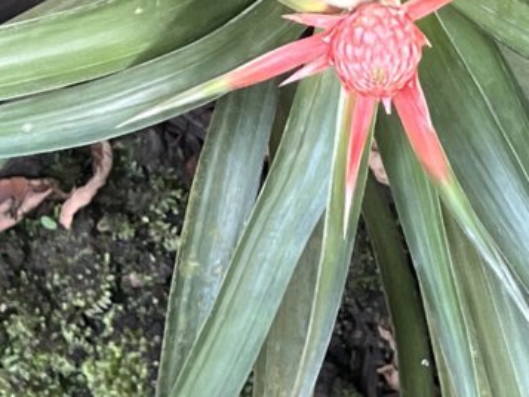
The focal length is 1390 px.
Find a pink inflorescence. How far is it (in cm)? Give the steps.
Location: (375, 49)
Endpoints: (372, 2), (380, 98)
Size in pixels = sqrt((380 - 372)^2 + (98 - 2)^2) = 96 px
Physical size ≈ 5.0 cm
Depth = focal length * physical size / size in pixels = 1390 * 5.0 / 96 = 72.4 cm
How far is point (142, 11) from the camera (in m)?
0.86
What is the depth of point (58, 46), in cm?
82.8
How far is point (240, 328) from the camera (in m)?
0.87
